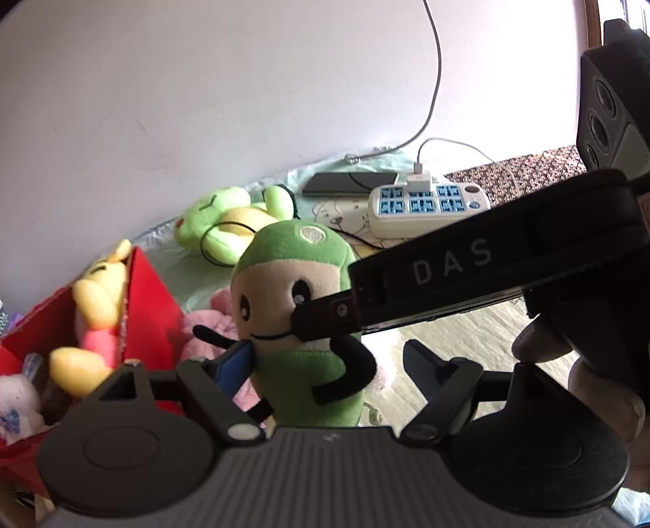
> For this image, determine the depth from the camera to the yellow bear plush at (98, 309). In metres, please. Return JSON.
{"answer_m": 0.175}
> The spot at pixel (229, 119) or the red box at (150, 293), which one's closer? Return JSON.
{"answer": "red box at (150, 293)"}
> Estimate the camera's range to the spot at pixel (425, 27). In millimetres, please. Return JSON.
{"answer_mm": 490}
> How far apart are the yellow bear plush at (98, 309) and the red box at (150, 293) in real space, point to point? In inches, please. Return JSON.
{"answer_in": 3.2}
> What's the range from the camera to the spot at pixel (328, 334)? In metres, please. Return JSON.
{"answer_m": 0.126}
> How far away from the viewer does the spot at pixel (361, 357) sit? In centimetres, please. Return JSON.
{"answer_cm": 12.8}
